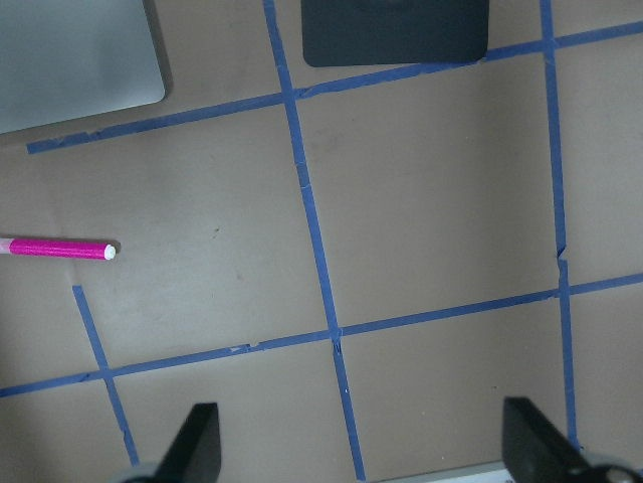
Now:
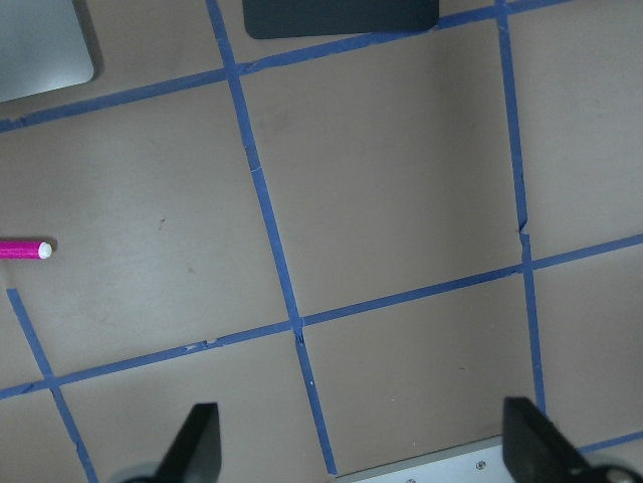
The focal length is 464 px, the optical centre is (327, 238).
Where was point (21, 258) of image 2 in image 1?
[88, 257]
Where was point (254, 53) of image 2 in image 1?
[310, 80]
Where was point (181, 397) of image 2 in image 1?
[222, 396]
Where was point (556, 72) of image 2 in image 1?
[600, 105]
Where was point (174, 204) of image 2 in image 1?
[228, 216]
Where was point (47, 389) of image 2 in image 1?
[102, 380]
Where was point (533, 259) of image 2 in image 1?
[571, 284]
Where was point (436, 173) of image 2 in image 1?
[477, 197]
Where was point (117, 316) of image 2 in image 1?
[169, 316]
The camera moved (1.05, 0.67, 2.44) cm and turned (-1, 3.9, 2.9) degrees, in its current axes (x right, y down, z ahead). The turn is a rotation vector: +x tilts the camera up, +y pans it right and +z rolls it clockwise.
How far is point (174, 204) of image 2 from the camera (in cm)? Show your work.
In image 1: (228, 216)
Lens distortion: small
With the camera's turn undone = (228, 216) rotated by (1, -3.9, -2.9) degrees = (193, 213)
Shift in x = 193 - 174 = 19 px
Pixels from centre = 193 - 327 = -134 px
Depth = (focal length * move right - pixels from centre * move ahead) / shift = (464 * 1.05 - (-134) * 2.44) / 19 = (487.2 - (-326.96)) / 19 = 814.16 / 19 = 42.9 cm
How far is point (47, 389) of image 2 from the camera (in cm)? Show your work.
In image 1: (102, 380)
Lens distortion: small
With the camera's turn undone = (102, 380) rotated by (1, -3.9, -2.9) degrees = (71, 388)
Shift in x = 71 - 47 = 24 px
Pixels from centre = 71 - 327 = -256 px
Depth = (focal length * move right - pixels from centre * move ahead) / shift = (464 * 1.05 - (-256) * 2.44) / 24 = (487.2 - (-624.64)) / 24 = 1111.84 / 24 = 46.3 cm
